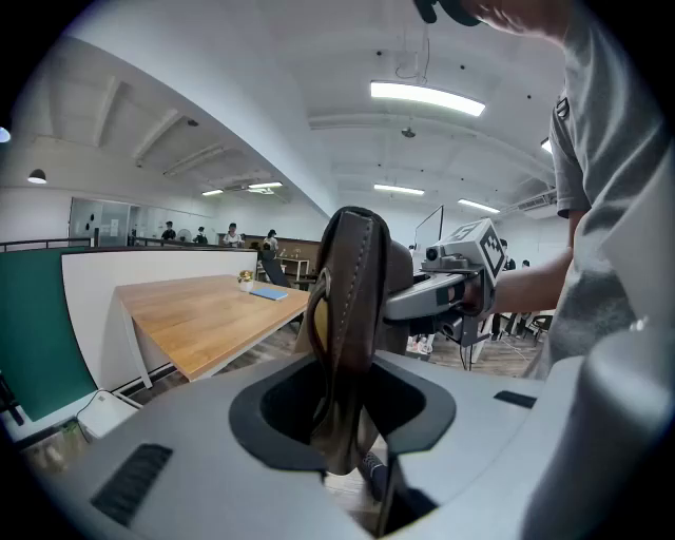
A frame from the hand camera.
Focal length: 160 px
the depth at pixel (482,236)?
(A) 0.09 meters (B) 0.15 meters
B
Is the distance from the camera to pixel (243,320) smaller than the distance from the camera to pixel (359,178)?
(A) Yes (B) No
A
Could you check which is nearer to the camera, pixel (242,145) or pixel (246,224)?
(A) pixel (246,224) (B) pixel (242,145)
B
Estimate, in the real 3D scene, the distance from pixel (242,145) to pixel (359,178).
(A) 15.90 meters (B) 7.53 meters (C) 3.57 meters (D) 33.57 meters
C
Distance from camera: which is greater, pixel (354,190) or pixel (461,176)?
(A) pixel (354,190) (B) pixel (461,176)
A
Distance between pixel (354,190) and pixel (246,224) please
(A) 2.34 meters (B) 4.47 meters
B
